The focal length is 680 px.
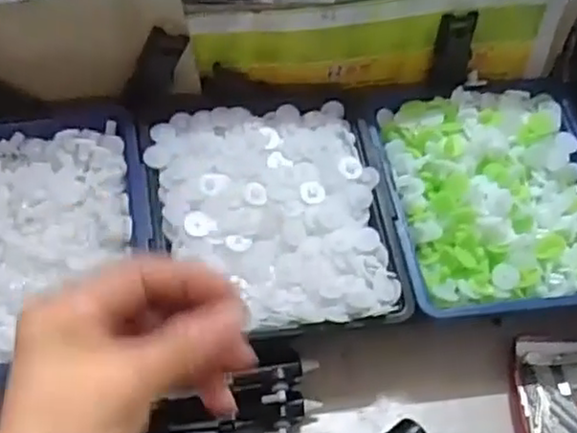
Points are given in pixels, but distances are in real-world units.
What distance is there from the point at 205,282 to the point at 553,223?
0.843ft

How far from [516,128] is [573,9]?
84mm

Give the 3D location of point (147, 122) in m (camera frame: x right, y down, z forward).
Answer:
(-0.089, -0.060, 0.430)

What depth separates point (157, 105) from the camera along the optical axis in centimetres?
43.0

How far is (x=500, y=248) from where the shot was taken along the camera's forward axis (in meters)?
0.41

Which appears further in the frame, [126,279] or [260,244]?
[260,244]

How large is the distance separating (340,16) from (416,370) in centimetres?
22.5

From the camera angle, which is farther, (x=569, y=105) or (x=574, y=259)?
(x=569, y=105)

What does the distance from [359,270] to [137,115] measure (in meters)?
0.17

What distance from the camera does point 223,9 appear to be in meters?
0.40

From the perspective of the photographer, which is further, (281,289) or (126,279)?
(281,289)

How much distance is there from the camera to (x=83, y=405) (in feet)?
0.75

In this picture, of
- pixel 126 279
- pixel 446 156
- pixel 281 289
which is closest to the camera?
pixel 126 279

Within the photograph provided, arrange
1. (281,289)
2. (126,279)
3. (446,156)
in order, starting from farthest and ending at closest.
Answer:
(446,156) > (281,289) > (126,279)

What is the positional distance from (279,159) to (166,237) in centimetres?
8.7

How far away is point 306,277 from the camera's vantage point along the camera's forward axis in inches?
15.43

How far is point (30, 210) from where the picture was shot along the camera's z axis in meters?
0.39

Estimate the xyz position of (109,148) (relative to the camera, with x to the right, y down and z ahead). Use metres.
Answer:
(-0.109, -0.041, 0.415)

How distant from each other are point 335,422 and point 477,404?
0.09 metres

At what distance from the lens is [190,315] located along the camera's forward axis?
0.26m

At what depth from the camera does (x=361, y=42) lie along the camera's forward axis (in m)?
0.44

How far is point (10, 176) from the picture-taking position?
40.1cm

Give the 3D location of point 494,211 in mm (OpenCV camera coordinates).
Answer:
(124, -3, 413)
